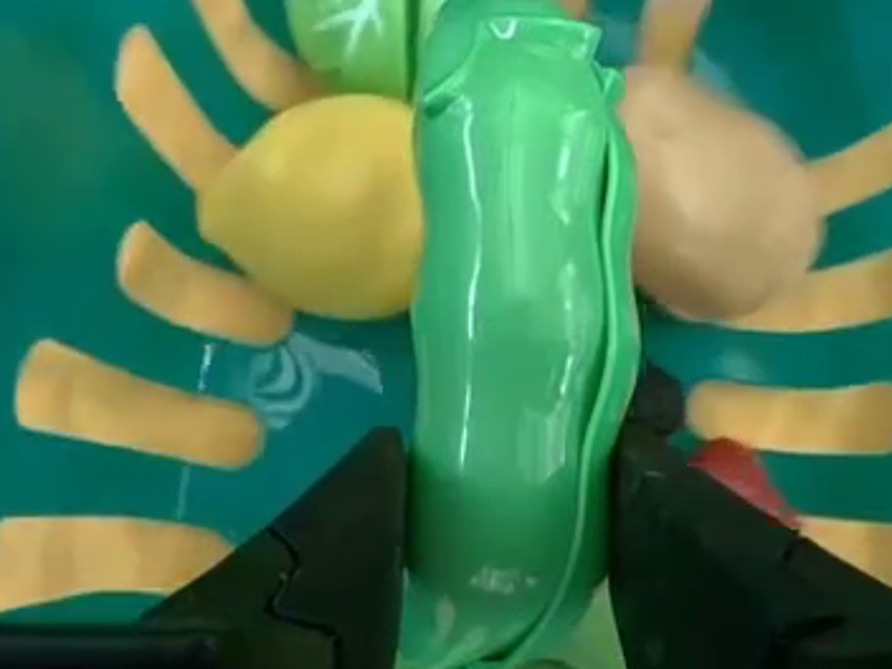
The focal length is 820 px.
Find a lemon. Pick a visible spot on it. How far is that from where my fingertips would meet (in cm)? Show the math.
Where the fingertips would meet: at (506, 466), depth ≈ 11.0 cm
Lemon: at (307, 203), depth ≈ 14.2 cm
Ahead = object depth − fingertip depth = 14.2 − 11.0 = 3.2 cm
Right of the fingertips ≈ -3.1 cm
Down from the fingertips ≈ -4.0 cm
Total distance = √(ahead² + right² + down²) = √(3.2² + (-3.1)² + (-4.0)²) = 6.0 cm
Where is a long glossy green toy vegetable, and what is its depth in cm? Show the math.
Location: (528, 340)
Opposite edges: (415, 334), (640, 339)
Size in pixels = √((640 − 415)² + (339 − 334)²) = 225 px
Actual size ≈ 2.7 cm
Depth = focal length × actual size / size in pixels = 820 × 2.7 / 225 = 9.8 cm
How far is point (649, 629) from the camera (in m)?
0.083
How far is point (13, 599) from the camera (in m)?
0.113
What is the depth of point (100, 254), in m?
0.133
